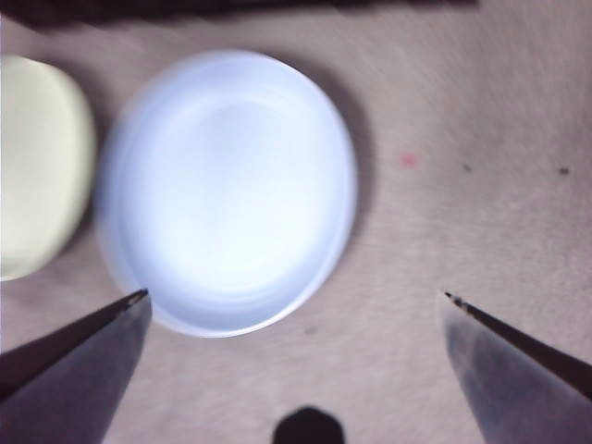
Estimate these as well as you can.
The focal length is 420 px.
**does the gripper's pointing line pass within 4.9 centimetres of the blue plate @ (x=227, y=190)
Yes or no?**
no

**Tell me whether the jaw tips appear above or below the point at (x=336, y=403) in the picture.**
In the picture, the jaw tips are above the point at (x=336, y=403).

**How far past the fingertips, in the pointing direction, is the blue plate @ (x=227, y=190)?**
Looking down the gripper's axis, the fingertips are behind the blue plate @ (x=227, y=190) by 20.5 centimetres.

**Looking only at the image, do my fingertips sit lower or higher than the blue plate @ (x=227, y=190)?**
In the image, the fingertips appear lower than the blue plate @ (x=227, y=190).

